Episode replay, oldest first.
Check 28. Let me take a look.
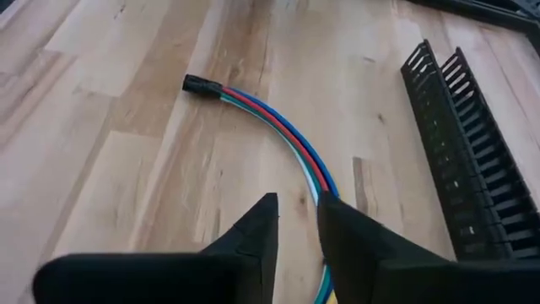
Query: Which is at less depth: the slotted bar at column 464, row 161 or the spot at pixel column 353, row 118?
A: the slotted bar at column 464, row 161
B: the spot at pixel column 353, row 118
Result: A: the slotted bar at column 464, row 161
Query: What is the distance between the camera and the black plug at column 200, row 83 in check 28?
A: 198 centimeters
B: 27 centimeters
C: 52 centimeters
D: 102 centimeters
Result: B: 27 centimeters
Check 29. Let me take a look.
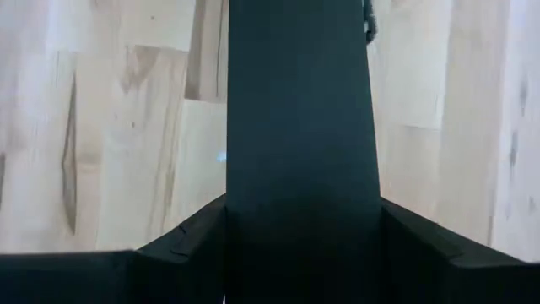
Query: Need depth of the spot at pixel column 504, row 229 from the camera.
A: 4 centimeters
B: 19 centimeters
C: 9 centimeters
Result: B: 19 centimeters
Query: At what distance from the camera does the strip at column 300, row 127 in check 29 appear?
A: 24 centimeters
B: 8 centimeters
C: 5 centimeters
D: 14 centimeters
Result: B: 8 centimeters
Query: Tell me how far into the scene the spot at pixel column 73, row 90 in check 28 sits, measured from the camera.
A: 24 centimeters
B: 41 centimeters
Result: A: 24 centimeters
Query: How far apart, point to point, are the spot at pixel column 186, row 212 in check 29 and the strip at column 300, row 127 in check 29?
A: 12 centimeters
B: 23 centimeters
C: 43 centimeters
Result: A: 12 centimeters
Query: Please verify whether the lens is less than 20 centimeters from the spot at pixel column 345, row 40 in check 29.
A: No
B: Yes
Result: B: Yes
